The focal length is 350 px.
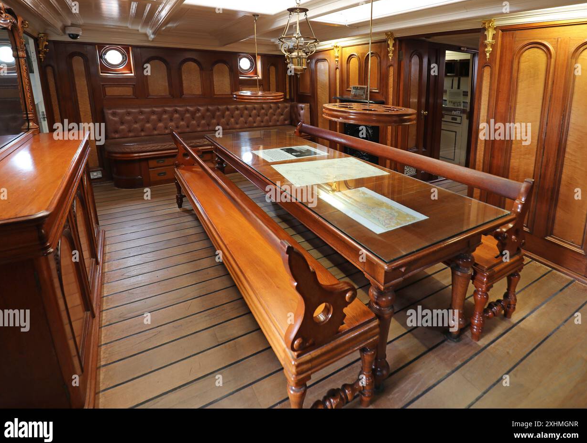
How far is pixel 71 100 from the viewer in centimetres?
544

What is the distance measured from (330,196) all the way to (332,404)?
48.5 inches

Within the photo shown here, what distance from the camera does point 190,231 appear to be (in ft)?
12.7

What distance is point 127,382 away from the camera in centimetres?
197

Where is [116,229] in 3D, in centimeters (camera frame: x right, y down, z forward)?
(-200, 9, 396)

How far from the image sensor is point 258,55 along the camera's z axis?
6.89m

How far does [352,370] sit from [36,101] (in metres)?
5.63

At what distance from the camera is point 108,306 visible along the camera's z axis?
2609 millimetres

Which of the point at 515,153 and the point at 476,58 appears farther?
the point at 476,58

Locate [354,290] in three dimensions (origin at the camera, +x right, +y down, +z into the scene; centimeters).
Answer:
(28, 31, 160)

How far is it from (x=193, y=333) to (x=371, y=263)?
135cm

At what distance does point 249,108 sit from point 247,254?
5.29m

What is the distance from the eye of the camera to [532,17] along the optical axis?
3.07 metres

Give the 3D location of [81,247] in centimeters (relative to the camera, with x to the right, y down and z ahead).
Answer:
(-129, 15, 212)

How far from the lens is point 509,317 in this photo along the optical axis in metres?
2.52

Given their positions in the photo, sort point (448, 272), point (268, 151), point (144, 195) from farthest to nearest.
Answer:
point (144, 195)
point (268, 151)
point (448, 272)

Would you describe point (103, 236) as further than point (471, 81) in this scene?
No

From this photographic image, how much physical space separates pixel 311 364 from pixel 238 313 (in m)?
1.09

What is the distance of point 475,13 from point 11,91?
4041 mm

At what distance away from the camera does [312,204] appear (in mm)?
2193

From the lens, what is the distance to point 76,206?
2.17m

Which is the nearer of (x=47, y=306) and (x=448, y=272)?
(x=47, y=306)

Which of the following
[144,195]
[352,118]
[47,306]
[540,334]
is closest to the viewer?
[47,306]
